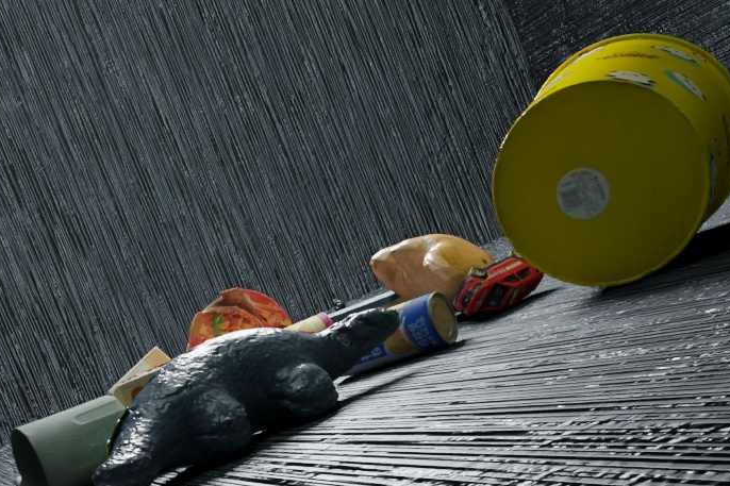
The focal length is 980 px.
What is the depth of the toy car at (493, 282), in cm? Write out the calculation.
Endpoints: (453, 305), (543, 274)
True span ≈ 10.4 cm
Span in pixels = √((543 - 453)² + (305 - 274)²) = 95 px
Distance from the camera = focal length × true span / span in pixels = 980 × 10.4 / 95 = 107.3 cm
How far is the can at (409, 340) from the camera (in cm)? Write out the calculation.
Endpoints: (344, 373), (458, 336)
True span ≈ 12.1 cm
Span in pixels = √((458 - 344)² + (373 - 336)²) = 120 px
Distance from the camera = focal length × true span / span in pixels = 980 × 12.1 / 120 = 98.8 cm
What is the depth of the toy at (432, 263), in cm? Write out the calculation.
Endpoints: (370, 259), (493, 263)
True span ≈ 14.5 cm
Span in pixels = √((493 - 370)² + (263 - 259)²) = 123 px
Distance from the camera = focal length × true span / span in pixels = 980 × 14.5 / 123 = 115.5 cm
